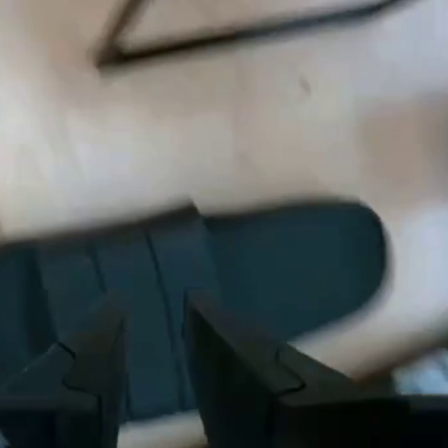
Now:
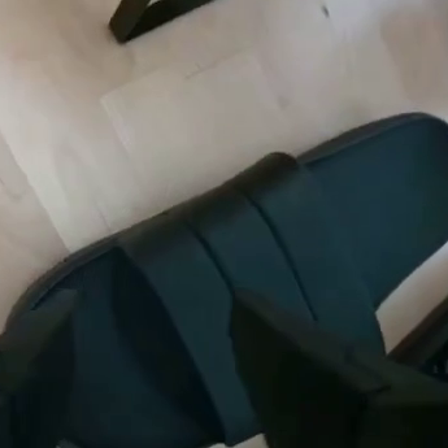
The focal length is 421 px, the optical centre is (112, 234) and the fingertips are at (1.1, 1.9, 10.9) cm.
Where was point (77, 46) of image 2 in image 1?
[59, 64]
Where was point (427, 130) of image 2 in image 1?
[359, 219]
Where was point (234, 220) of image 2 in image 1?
[128, 251]
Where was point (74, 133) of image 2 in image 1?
[38, 138]
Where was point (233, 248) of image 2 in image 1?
[117, 274]
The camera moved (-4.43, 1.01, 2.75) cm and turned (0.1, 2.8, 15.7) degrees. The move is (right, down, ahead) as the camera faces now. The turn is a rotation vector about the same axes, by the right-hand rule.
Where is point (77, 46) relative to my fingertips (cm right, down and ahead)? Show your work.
In image 1: (59, 64)
Lens distortion: small
Without the rotation = (59, 64) rotated by (-0.1, -2.8, -15.7) degrees = (-6, 87)
Parallax in x = -6 - 77 = -83 px
Pixels from centre = -6 - 112 = -118 px
Depth = (focal length * move right - pixels from centre * move ahead) / parallax = (421 * (-4.43) - (-118) * 2.75) / (-83) = (-1865.03 - (-324.5)) / (-83) = -1540.53 / (-83) = 18.6 cm
Right of the camera = (x - centre x) * depth / focal length = (77 - 112) * 18.6 / 421 = -1.5 cm
Down from the camera = (y - centre y) * depth / focal length = (46 - 234) * 18.6 / 421 = -8.3 cm
From the fingertips = (right, down, depth) - fingertips = (-1.5, -8.3, 18.6) - (1.1, 1.9, 10.9) = (-2.6, -10.2, 7.7) cm
Is that point where the fingertips would close? no
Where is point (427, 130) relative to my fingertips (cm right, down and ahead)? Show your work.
In image 1: (359, 219)
Lens distortion: small
Without the rotation = (359, 219) rotated by (-0.1, -2.8, -15.7) degrees = (320, 158)
Parallax in x = 320 - 427 = -107 px
Pixels from centre = 320 - 112 = 208 px
Depth = (focal length * move right - pixels from centre * move ahead) / parallax = (421 * (-4.43) - 208 * 2.75) / (-107) = (-1865.03 - 572) / (-107) = -2437.03 / (-107) = 22.8 cm
Right of the camera ~ 17.3 cm
Down from the camera ~ -5.7 cm
From the fingertips = (right, down, depth) - fingertips = (17.3, -5.7, 22.8) - (1.1, 1.9, 10.9) = (16.2, -7.6, 11.9) cm
Is that point where the fingertips would close? no
